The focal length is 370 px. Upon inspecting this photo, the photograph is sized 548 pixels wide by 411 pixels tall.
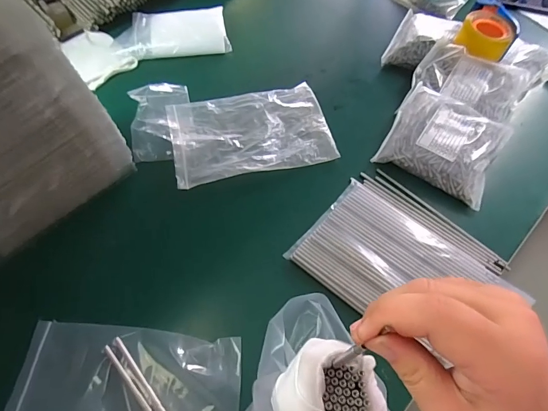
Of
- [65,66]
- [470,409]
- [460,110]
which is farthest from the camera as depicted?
[460,110]

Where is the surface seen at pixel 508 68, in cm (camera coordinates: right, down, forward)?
(44.6, -26.1, 70.4)

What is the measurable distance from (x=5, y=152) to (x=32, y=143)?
0.032m

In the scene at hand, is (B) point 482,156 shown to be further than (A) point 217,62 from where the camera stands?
No

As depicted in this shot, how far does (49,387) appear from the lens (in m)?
0.487

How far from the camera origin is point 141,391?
489 millimetres

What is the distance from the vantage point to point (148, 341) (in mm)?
518

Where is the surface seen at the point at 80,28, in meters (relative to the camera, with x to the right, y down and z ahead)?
(-0.420, -0.383, 0.803)

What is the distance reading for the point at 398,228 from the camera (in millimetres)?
591

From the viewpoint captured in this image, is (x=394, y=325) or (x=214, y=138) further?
(x=214, y=138)

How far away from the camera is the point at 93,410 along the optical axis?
477 millimetres

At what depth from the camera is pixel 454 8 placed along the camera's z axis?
85.1cm

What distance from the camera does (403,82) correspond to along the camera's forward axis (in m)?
0.745

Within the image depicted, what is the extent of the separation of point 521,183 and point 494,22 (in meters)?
0.318

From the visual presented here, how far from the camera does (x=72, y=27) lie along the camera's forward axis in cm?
79.6

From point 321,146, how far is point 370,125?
4.18 inches

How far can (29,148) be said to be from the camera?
48.2 cm

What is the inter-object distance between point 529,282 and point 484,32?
119.6cm

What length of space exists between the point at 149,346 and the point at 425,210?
0.474m

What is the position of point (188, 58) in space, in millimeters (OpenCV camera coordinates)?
(-180, -309, 782)

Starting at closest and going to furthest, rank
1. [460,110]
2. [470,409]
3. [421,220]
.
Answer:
[470,409]
[421,220]
[460,110]

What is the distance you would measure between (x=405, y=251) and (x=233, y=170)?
31.4 centimetres

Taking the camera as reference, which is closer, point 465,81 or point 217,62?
point 465,81
